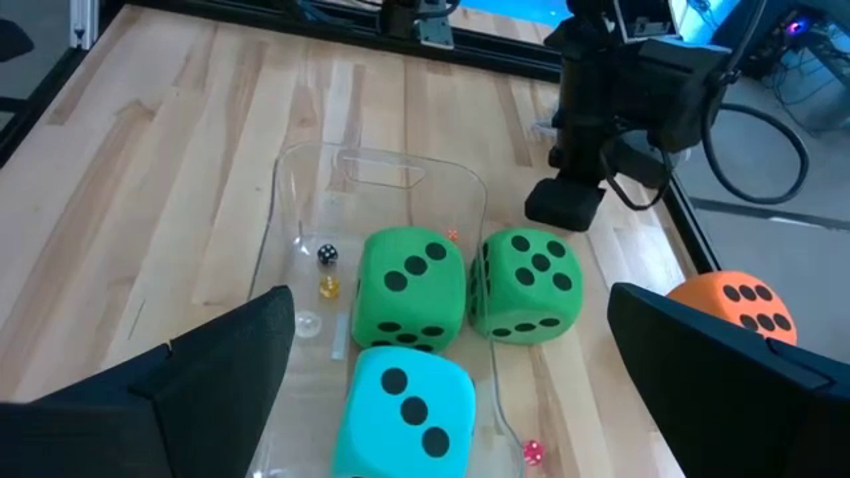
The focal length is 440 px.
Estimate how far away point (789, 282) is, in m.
1.92
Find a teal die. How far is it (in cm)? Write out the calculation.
Location: (408, 418)
Opposite edges: (346, 409), (473, 427)
Size in the image = sqrt((473 - 346)^2 + (427 - 409)^2) = 128 px
True size ≈ 7.8 cm
Depth = focal length * true size / size in the image = 440 * 7.8 / 128 = 26.8 cm
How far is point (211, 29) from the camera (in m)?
0.57
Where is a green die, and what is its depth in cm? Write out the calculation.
Location: (412, 291)
Opposite edges: (360, 285), (463, 292)
Size in the image = sqrt((463 - 360)^2 + (292 - 285)^2) = 103 px
True size ≈ 7.6 cm
Depth = focal length * true size / size in the image = 440 * 7.6 / 103 = 32.5 cm
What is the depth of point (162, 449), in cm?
6.1
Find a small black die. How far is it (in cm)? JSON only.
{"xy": [328, 256], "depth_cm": 39.3}
